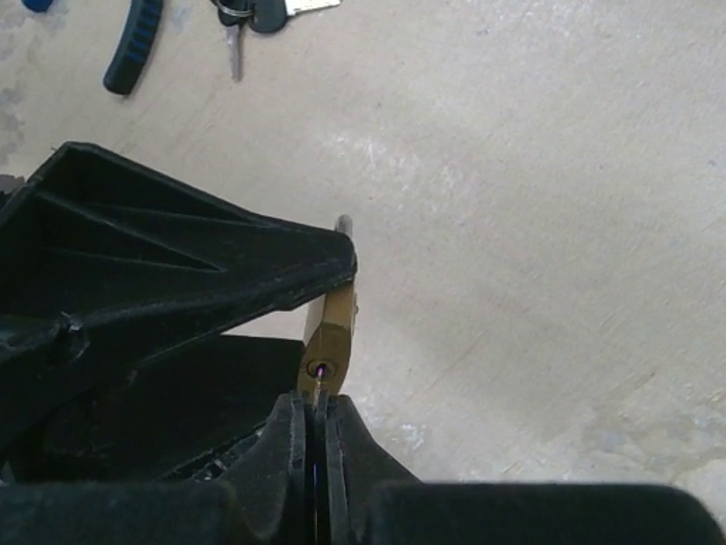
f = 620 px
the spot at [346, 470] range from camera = 0.087 m
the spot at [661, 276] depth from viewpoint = 0.266 m
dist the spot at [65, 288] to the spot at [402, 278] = 0.195 m
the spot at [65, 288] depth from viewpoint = 0.133 m
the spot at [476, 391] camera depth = 0.292 m
